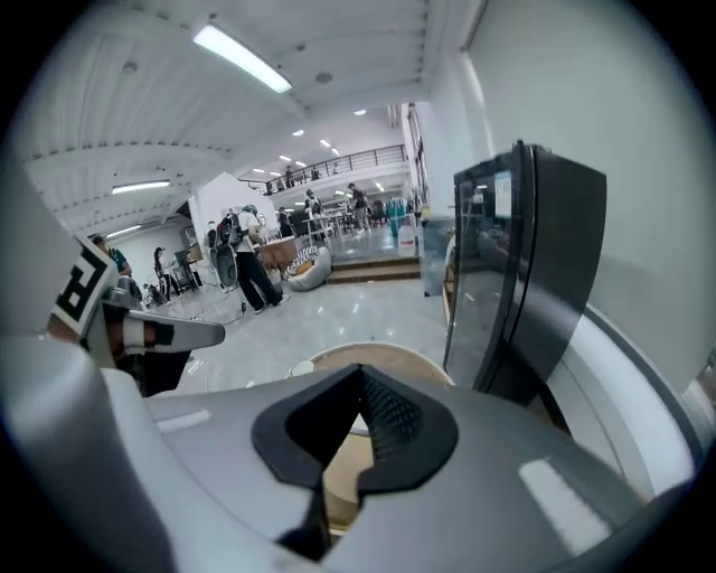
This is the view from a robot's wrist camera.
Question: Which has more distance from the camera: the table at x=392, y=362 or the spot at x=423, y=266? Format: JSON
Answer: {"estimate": "spot at x=423, y=266"}

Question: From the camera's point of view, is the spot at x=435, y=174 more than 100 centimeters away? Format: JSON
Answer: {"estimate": true}

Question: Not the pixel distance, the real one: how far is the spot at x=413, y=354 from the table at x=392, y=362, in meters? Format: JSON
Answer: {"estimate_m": 0.089}

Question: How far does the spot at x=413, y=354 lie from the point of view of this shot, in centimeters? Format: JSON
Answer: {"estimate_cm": 57.6}

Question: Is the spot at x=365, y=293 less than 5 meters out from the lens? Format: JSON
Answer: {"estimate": true}

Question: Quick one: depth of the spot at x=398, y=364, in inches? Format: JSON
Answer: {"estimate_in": 23.3}

